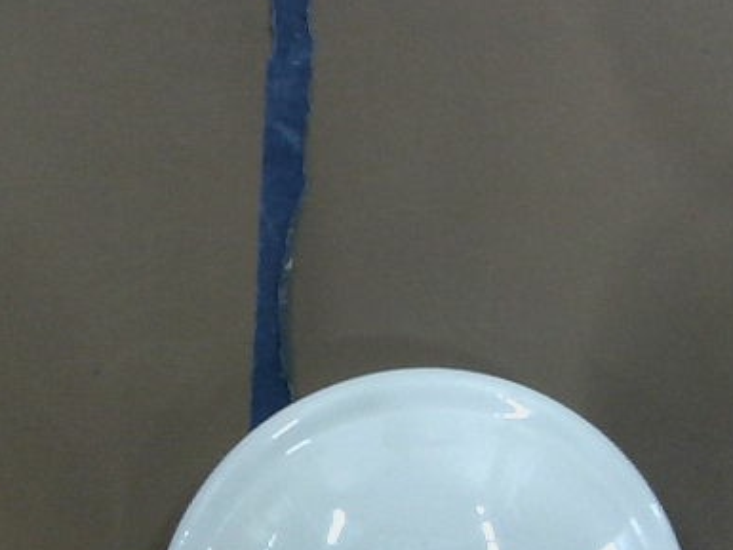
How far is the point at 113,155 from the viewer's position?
18.7 cm

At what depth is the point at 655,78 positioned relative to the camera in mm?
190

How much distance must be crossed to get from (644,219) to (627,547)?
69 mm

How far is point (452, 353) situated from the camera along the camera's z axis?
0.19 metres

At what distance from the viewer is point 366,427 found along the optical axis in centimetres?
17.1

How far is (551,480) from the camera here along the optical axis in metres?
0.17

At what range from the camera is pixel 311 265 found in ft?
0.61

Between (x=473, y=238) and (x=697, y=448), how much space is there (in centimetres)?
6.6

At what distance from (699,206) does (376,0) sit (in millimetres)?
82

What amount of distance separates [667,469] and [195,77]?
13.1 cm

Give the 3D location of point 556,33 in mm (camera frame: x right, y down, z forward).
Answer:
(41, -52, 190)

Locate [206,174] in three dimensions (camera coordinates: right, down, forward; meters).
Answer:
(-0.033, -0.021, 0.188)

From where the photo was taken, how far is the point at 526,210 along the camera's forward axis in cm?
18.9

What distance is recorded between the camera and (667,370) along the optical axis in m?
0.19

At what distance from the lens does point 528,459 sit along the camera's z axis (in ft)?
0.56

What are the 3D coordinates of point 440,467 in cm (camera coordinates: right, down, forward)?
(1.4, 3.7, 17.0)

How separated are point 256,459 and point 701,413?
0.10m
